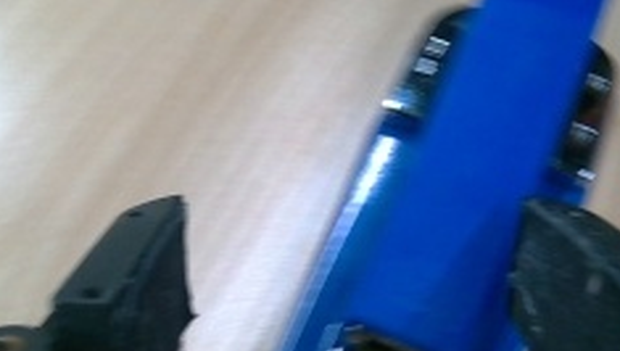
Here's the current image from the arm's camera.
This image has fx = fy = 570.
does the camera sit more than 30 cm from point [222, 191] No.
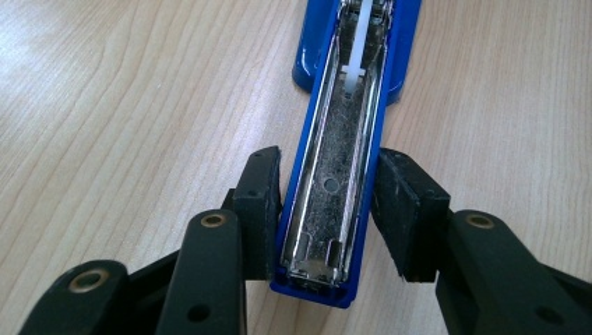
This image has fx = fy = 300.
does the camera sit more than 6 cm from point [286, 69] Yes.
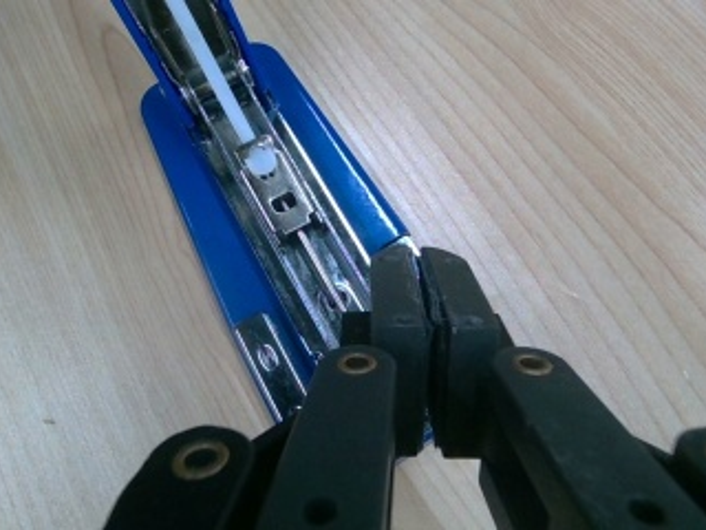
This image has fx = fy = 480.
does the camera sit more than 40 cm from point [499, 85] No.
